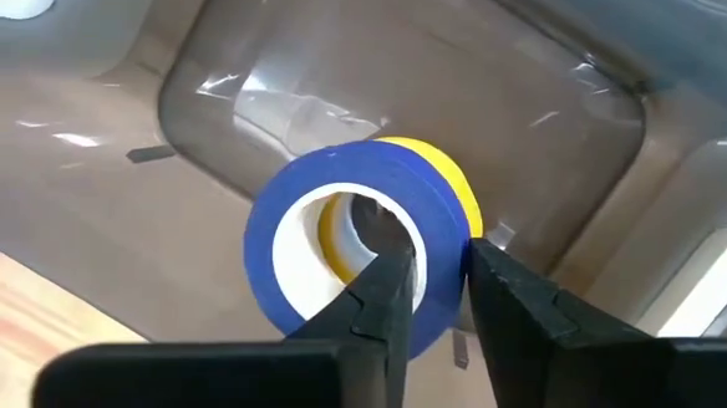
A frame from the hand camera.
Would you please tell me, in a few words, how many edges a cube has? Twelve edges
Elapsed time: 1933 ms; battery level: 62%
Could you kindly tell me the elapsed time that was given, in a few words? 1933 ms
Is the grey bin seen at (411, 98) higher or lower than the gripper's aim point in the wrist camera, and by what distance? Offset is 1.3 inches up.
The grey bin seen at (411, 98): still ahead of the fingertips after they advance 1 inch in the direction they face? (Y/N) Y
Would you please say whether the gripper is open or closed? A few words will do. Slightly open
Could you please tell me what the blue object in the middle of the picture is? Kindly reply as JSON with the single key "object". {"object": "roll of tape"}
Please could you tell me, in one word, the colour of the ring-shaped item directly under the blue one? Yellow
